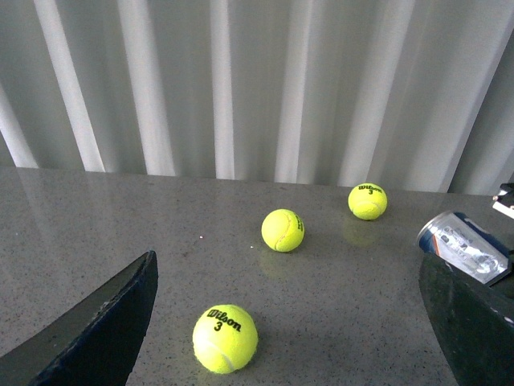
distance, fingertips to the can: 36.0 centimetres
